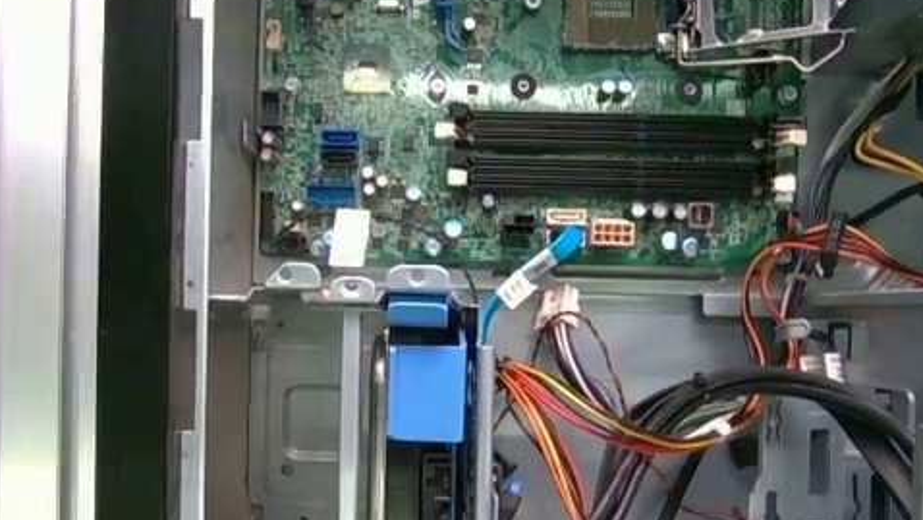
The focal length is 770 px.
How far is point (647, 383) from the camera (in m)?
0.356
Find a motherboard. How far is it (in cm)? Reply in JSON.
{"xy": [510, 55], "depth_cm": 34.6}
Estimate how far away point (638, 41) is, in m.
0.341
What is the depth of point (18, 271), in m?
0.373
